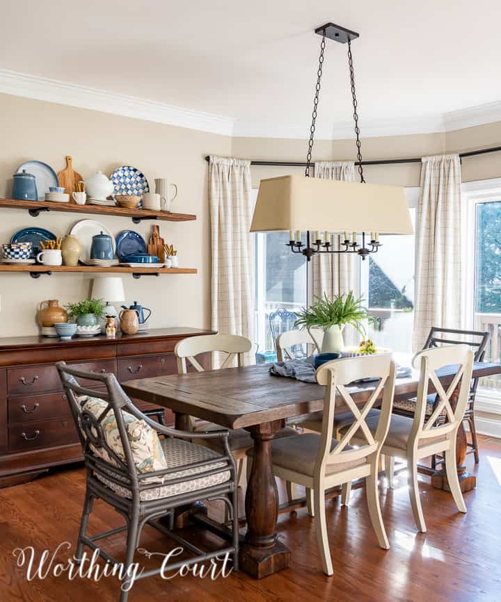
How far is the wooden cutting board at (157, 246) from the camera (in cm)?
497.3
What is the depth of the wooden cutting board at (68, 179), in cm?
445.3
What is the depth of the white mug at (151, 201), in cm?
471.1
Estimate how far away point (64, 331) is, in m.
4.16
